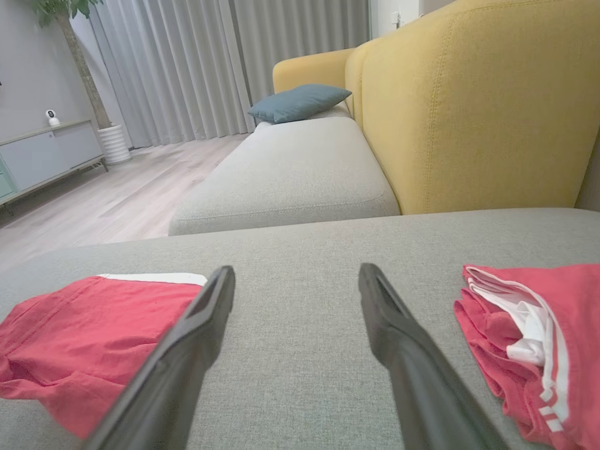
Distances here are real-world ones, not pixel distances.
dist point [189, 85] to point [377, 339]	165 in
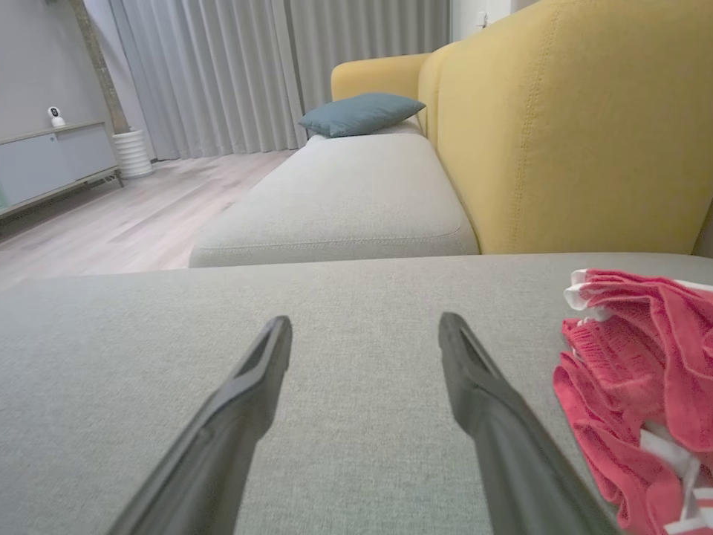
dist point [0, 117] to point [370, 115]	97 in
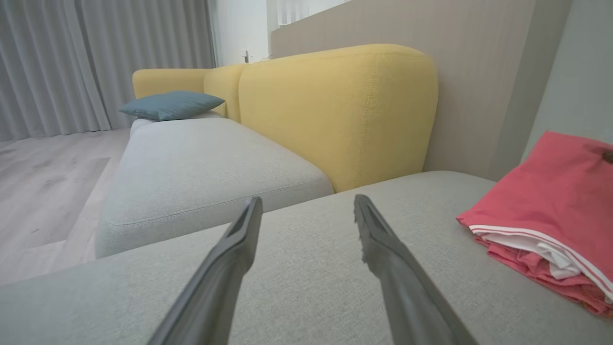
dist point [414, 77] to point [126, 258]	28 in
